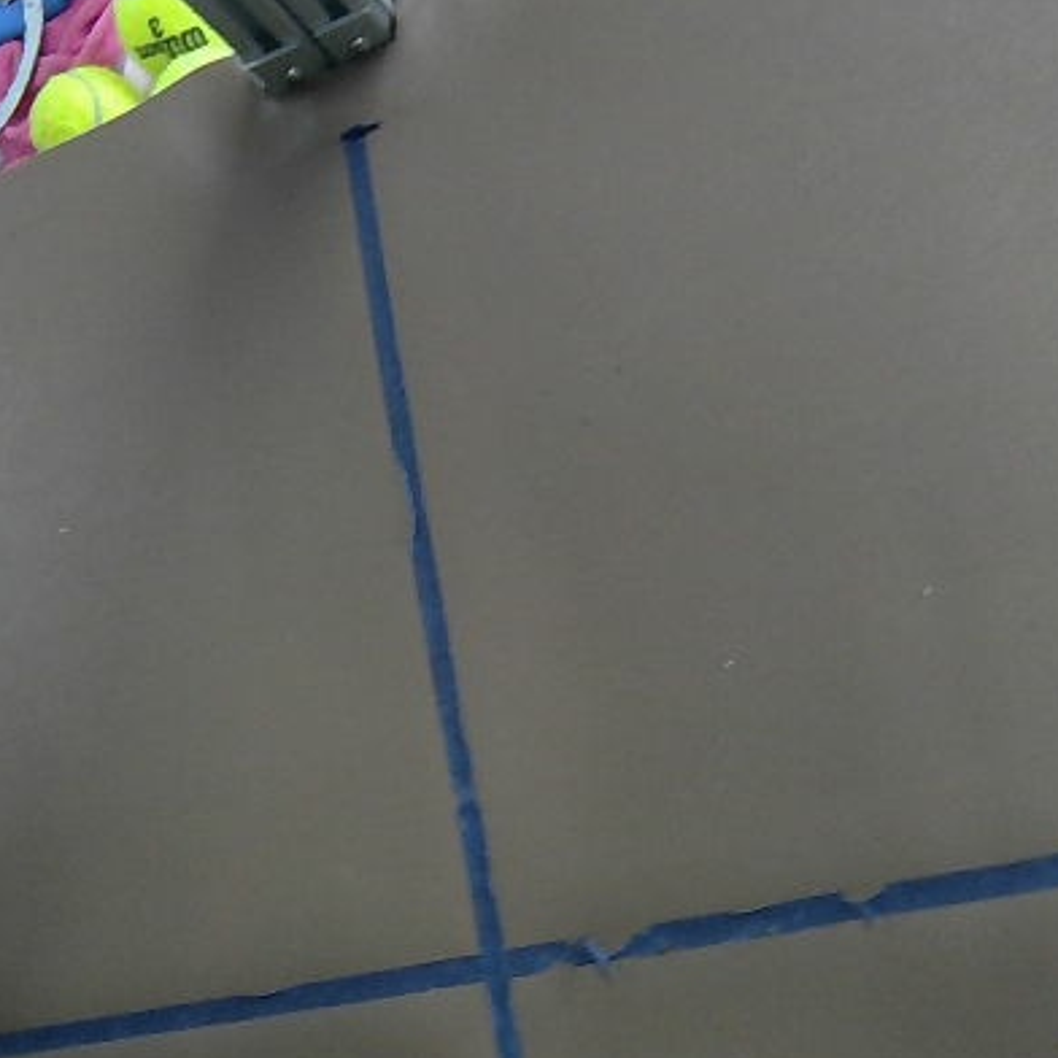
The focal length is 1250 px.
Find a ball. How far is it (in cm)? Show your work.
Pixel: (87, 98)
Edges: (31, 124), (122, 78)
Apparent size = sqrt((122 - 31)^2 + (124 - 78)^2) = 102 px
Actual size ≈ 5.5 cm
Depth = focal length * actual size / apparent size = 1250 * 5.5 / 102 = 67.4 cm
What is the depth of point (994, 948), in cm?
38.5
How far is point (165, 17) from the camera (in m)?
0.64
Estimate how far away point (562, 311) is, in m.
0.48
